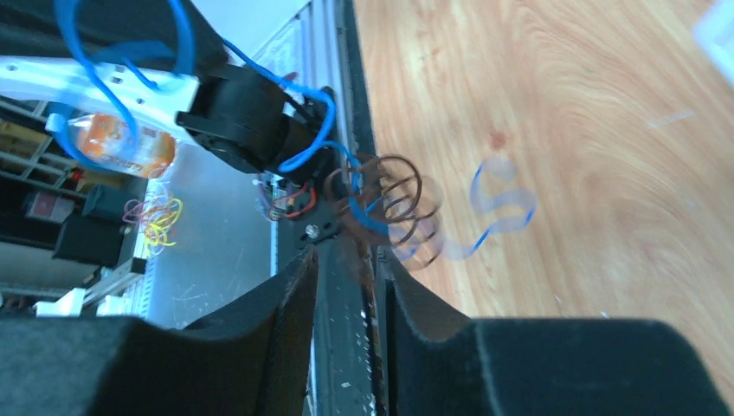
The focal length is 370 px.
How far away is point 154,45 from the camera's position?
11.56 inches

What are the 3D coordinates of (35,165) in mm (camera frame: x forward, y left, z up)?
(2936, 2612, 317)

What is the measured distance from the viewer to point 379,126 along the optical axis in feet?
1.274

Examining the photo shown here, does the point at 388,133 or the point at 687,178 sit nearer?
the point at 687,178

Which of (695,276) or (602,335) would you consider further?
(695,276)

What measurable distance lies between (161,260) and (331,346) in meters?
0.463

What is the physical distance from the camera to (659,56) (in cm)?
23.4

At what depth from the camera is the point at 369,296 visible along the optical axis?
0.335m

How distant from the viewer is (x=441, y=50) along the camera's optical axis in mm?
362

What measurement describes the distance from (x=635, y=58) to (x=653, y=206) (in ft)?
0.338

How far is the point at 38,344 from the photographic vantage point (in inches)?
1.26

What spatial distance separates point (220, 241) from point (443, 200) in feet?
1.181

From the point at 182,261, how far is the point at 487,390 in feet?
2.136

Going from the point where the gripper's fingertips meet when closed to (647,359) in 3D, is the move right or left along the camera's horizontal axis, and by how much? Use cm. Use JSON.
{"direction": "right", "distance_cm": 3.0}

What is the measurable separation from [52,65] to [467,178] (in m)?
0.354

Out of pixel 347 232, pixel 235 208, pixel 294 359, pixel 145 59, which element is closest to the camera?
pixel 294 359

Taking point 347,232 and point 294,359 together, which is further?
point 347,232

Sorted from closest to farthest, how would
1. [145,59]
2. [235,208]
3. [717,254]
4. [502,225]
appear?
[717,254]
[502,225]
[145,59]
[235,208]

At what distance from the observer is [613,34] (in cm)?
25.7

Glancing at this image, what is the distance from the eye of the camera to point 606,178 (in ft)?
0.764

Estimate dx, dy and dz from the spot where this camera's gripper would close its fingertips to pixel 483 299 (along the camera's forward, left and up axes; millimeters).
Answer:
(112, -90, -46)

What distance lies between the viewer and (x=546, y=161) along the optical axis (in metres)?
0.261

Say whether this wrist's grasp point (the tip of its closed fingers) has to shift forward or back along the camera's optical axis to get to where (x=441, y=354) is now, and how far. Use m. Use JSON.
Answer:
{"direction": "back", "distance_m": 0.106}

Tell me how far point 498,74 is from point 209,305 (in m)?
0.447

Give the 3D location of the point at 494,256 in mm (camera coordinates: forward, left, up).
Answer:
(265, -94, -36)

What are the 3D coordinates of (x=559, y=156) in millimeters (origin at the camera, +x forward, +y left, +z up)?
(257, -136, 34)

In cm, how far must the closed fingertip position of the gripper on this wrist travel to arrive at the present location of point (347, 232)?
22.0
